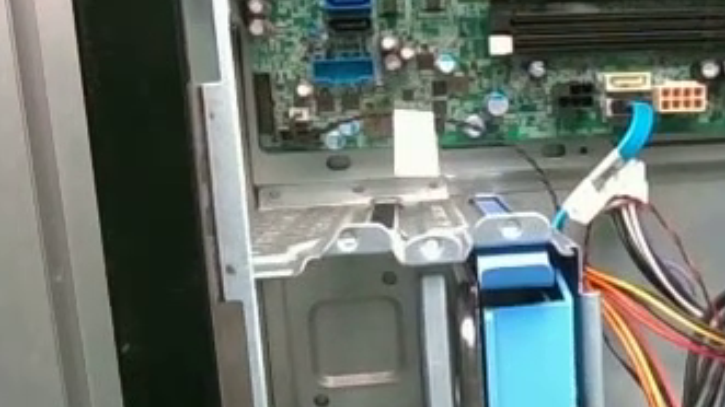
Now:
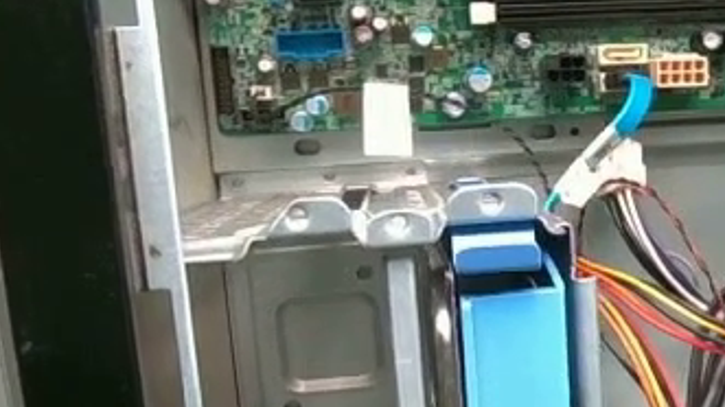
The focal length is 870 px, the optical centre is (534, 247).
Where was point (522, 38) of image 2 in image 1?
[536, 66]
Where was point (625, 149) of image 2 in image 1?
[629, 169]
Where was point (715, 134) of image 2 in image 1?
[712, 153]
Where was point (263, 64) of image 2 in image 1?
[301, 89]
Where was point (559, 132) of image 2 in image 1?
[569, 151]
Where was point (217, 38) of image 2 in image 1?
[259, 64]
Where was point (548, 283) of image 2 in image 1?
[559, 297]
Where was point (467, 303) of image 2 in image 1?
[489, 314]
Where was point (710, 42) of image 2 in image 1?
[709, 71]
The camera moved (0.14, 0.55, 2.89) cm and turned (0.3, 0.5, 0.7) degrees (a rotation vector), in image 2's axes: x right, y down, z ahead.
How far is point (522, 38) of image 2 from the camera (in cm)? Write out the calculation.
In image 1: (536, 66)
Lens distortion: small
Without the rotation = (536, 66) rotated by (-0.3, -0.5, -0.7) degrees = (526, 71)
Shift in y = 71 − 38 = 33 px
Pixels from centre = 71 − 247 = -176 px
Depth = (focal length × move down − pixels from centre × move ahead) ÷ shift = (870 × 0.55 − (-176) × 2.89) ÷ 33 = (478.5 − (-508.64)) ÷ 33 = 987.14 ÷ 33 = 29.9 cm
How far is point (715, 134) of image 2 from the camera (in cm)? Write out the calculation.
In image 1: (712, 153)
Lens distortion: small
Without the rotation = (712, 153) rotated by (-0.3, -0.5, -0.7) degrees = (703, 156)
Shift in y = 156 − 134 = 22 px
Pixels from centre = 156 − 247 = -91 px
Depth = (focal length × move down − pixels from centre × move ahead) ÷ shift = (870 × 0.55 − (-91) × 2.89) ÷ 22 = (478.5 − (-262.99)) ÷ 22 = 741.49 ÷ 22 = 33.7 cm
